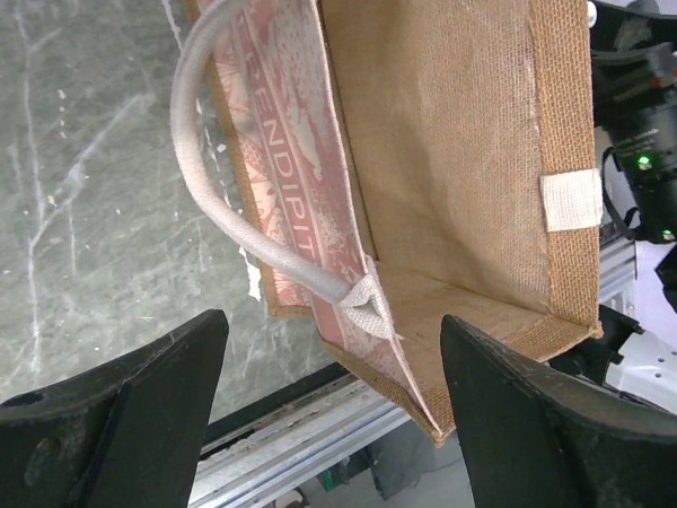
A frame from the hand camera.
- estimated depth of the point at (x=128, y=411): 80 mm
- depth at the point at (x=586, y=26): 261 mm
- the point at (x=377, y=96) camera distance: 386 mm
